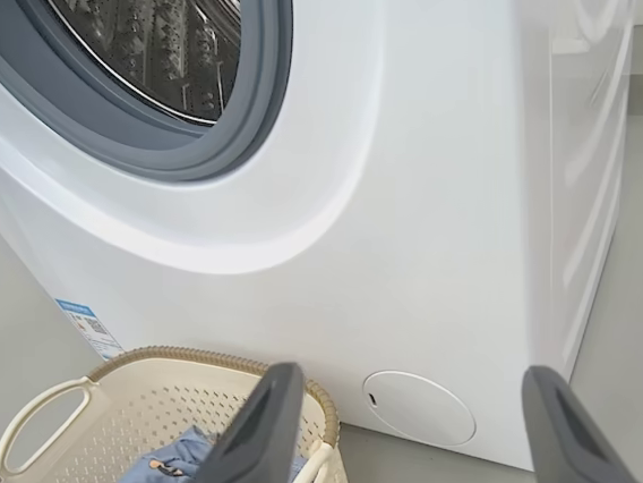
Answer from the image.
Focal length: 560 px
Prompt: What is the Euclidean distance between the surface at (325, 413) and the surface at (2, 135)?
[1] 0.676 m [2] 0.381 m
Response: [2] 0.381 m

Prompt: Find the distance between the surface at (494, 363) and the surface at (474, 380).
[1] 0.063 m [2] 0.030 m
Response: [2] 0.030 m

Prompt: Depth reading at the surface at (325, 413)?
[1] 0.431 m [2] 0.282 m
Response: [1] 0.431 m

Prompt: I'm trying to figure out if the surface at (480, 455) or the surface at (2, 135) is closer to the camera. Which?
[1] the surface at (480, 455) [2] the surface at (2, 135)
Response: [1] the surface at (480, 455)

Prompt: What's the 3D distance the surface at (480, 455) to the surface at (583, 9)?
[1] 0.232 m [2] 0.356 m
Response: [2] 0.356 m

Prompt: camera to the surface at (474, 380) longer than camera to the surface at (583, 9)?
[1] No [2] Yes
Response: [2] Yes

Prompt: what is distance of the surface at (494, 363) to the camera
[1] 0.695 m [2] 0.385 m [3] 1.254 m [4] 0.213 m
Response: [2] 0.385 m

